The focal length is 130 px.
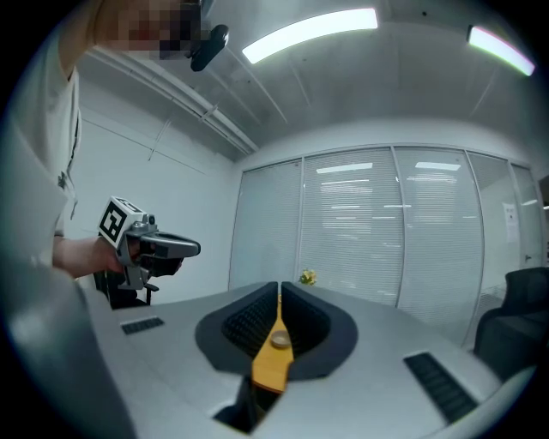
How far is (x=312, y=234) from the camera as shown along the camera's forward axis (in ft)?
4.651

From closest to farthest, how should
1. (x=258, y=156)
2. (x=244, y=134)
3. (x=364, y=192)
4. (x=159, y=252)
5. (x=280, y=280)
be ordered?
(x=159, y=252) → (x=364, y=192) → (x=280, y=280) → (x=244, y=134) → (x=258, y=156)

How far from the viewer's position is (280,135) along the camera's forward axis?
6.264 feet

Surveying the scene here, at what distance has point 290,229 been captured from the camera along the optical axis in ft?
5.070

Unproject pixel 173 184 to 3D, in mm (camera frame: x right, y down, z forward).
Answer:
(-1364, -431, 1378)

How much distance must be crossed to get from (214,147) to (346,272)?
2617 millimetres

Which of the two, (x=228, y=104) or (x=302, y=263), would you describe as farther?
(x=228, y=104)

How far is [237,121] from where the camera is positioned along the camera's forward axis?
6.727 feet

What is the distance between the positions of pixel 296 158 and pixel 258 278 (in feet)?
5.599

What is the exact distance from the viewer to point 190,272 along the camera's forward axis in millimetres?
1479

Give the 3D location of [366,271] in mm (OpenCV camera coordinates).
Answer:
(865, 527, 1076)

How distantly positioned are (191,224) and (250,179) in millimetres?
1120

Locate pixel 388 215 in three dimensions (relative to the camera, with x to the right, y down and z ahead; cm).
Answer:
(109.2, -2.3, 106.4)

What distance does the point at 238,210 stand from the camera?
201.8cm

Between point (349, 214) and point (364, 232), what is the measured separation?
9.61 inches

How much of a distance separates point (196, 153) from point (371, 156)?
7.750 feet

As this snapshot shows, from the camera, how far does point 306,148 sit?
1.629m

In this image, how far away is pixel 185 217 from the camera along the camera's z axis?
4.935 ft

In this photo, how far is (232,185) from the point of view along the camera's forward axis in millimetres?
2197

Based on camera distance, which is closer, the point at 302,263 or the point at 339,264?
the point at 339,264

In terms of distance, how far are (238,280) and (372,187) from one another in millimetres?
2119

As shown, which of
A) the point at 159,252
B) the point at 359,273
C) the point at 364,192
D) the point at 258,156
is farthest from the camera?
the point at 258,156

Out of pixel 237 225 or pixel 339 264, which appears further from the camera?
pixel 237 225
